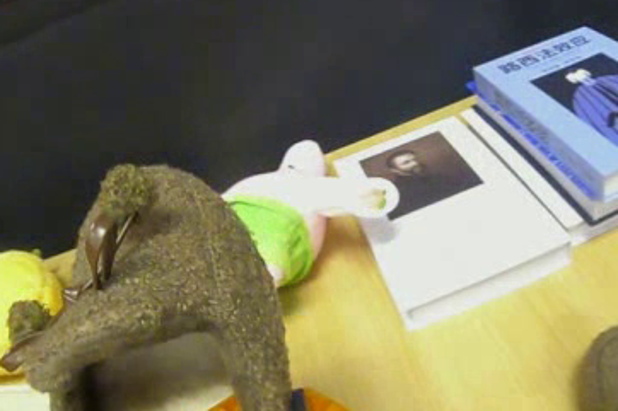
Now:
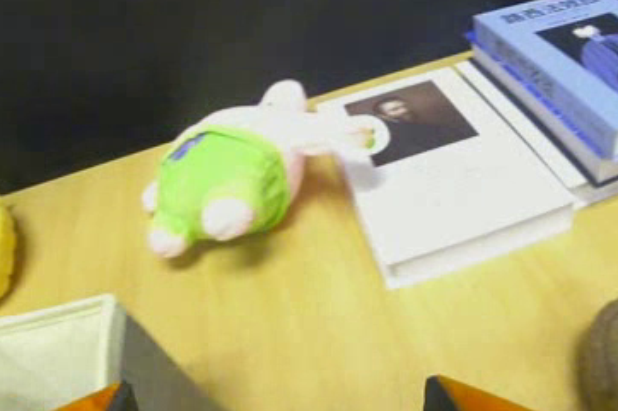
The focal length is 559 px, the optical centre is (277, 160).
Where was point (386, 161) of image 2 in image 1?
[399, 215]
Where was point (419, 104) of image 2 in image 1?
[427, 156]
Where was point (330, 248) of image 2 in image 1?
[353, 295]
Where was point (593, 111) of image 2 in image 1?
[583, 159]
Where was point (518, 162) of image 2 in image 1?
[519, 206]
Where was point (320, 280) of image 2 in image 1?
[346, 325]
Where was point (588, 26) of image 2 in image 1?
[579, 70]
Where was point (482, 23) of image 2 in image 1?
[481, 74]
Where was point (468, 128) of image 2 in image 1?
[473, 177]
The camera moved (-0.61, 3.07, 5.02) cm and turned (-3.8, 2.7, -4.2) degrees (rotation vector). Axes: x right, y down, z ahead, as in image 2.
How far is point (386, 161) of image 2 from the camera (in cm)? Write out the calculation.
Same point in image 1: (399, 215)
Lens distortion: too large to triangulate
Depth ≈ 49.7 cm
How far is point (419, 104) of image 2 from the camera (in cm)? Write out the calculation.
Same point in image 1: (427, 156)
Lens distortion: too large to triangulate
Depth ≈ 55.9 cm
